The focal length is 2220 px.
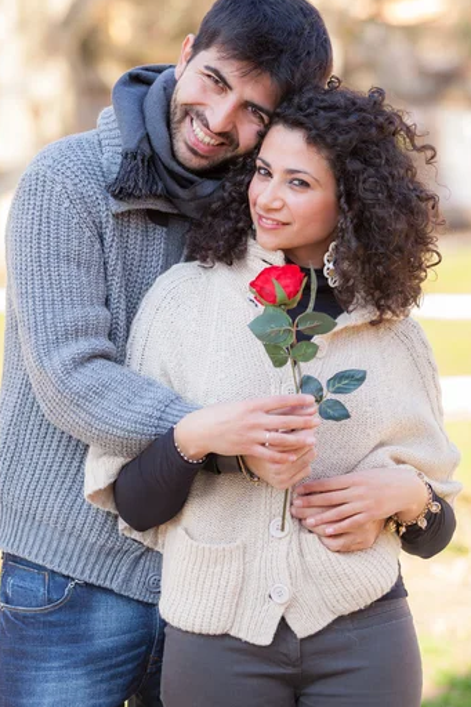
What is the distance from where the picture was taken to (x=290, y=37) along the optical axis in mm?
4472

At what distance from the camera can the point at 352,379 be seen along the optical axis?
3827 mm

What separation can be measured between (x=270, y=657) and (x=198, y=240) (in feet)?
2.97

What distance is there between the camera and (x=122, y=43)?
34.8 metres

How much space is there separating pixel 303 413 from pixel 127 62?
102ft

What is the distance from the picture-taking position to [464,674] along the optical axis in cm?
838

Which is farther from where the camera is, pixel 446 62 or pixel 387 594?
pixel 446 62

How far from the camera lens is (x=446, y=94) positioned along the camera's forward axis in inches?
1571

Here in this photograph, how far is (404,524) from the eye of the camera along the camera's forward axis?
4.27m

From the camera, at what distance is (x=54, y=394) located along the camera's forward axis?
4.15m

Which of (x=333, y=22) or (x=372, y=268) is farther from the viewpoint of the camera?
(x=333, y=22)

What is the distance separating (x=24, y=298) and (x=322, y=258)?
0.63 meters

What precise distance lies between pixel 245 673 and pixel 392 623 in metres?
0.32

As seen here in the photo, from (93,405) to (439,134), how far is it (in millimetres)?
36081

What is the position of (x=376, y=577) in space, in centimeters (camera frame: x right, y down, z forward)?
(26, 42, 413)

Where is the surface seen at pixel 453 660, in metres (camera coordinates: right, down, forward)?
(0.84, 1.19, 8.56)

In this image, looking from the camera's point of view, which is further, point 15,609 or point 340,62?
point 340,62

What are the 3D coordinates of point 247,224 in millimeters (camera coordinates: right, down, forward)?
(25, -257, 4418)

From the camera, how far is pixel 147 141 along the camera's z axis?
446cm

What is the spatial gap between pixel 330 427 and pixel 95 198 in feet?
2.13

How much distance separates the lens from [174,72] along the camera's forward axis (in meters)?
4.86

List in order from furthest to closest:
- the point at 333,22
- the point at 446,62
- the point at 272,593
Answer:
the point at 446,62 > the point at 333,22 > the point at 272,593

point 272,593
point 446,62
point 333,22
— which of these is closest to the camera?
point 272,593
